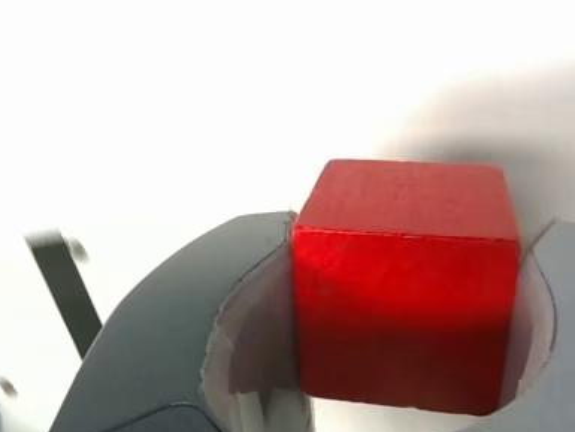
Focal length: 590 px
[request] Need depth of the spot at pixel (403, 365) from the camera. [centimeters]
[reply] 10.9 cm
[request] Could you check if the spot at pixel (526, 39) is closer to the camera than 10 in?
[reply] yes
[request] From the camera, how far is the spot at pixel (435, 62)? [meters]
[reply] 0.208 m
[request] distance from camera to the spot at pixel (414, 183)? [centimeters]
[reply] 12.3 cm
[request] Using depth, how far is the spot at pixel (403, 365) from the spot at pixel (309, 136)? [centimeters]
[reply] 13.1 cm
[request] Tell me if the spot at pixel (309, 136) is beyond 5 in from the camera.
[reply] yes
